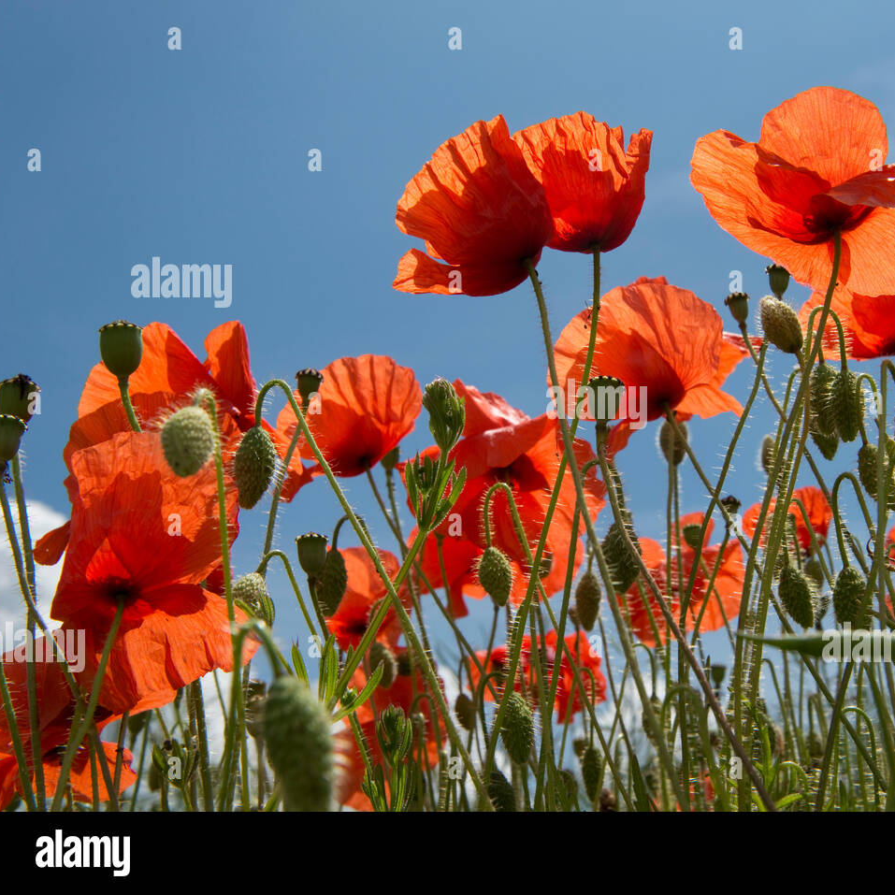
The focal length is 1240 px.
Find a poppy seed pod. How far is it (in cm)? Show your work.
Location: (299, 744)
Edge pixels: (283, 675), (313, 810)
Span in the image = sqrt((313 - 283)^2 + (810 - 675)^2) = 138 px
Real span ≈ 1.9 cm
Depth = focal length * real span / span in the image = 1240 * 1.9 / 138 = 17.1 cm
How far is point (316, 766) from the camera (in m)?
0.171
